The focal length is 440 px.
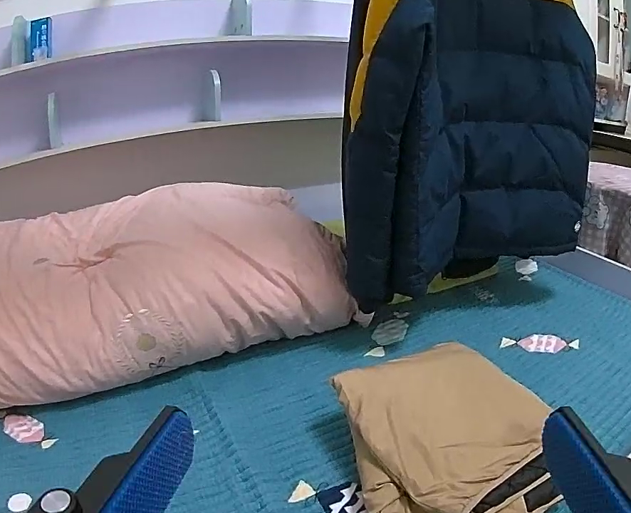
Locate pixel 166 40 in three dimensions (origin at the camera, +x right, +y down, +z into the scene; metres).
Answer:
(-0.395, -0.559, 0.995)

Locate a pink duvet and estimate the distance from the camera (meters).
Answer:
(116,288), 0.674 meters

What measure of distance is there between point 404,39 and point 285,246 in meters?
0.417

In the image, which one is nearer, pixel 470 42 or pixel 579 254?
pixel 470 42

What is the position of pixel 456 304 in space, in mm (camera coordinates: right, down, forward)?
(314, 106, 947)

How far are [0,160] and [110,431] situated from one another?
0.828 m

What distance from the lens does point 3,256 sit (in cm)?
72.0

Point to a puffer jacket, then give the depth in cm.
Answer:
(479, 110), 62.5 cm

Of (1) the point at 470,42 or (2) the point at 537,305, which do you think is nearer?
(1) the point at 470,42

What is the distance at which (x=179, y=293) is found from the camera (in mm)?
679

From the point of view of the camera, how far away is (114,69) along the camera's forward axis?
101.2 centimetres

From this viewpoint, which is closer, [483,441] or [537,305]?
[483,441]

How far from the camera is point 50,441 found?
590mm

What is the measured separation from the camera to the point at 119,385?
2.169 feet

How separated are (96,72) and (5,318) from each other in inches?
27.66

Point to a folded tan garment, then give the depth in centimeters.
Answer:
(440, 431), 49.1 centimeters

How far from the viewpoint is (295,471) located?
54.7 centimetres

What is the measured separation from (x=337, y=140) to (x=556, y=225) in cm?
78.5

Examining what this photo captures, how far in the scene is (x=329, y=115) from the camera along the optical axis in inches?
48.55

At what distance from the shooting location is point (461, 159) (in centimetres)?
63.5
